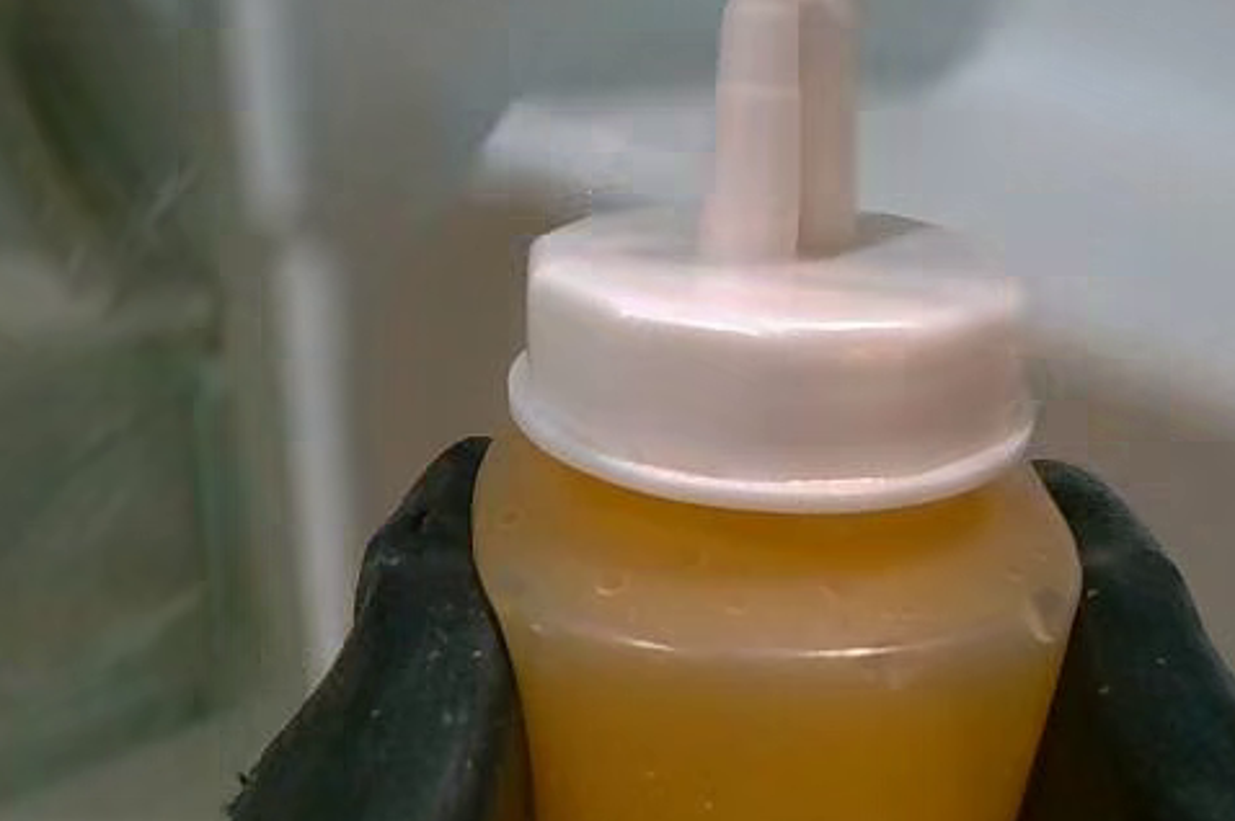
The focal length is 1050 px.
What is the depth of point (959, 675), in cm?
6.0
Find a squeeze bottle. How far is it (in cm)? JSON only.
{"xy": [773, 548], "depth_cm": 6.1}
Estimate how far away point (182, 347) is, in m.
0.345
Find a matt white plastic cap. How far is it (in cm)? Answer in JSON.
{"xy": [706, 365], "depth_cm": 5.8}
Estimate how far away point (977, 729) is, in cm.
6.2
